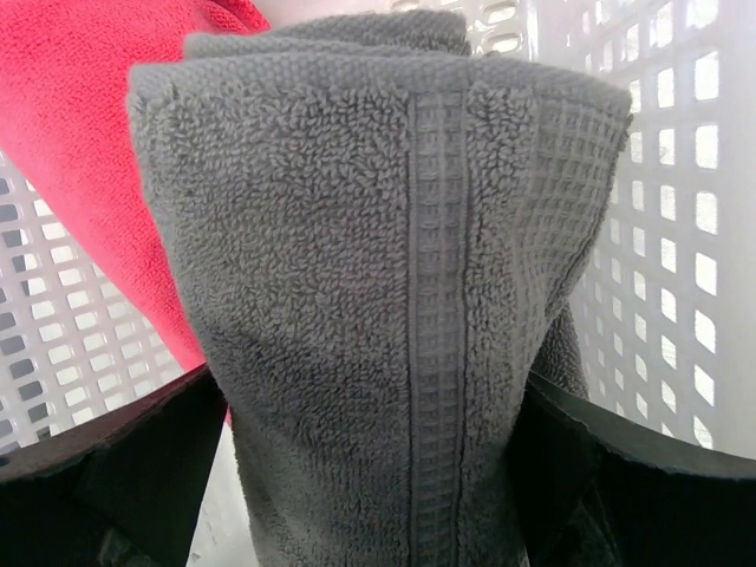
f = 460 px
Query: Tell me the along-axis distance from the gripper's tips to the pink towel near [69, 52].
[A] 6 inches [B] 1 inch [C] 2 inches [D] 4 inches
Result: C
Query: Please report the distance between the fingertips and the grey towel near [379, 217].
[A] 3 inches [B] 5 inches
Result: A
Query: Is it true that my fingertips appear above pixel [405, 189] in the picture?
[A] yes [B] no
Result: B
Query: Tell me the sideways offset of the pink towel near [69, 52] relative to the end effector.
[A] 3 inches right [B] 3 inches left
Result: B
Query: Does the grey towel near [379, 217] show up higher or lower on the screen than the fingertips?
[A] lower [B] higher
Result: B
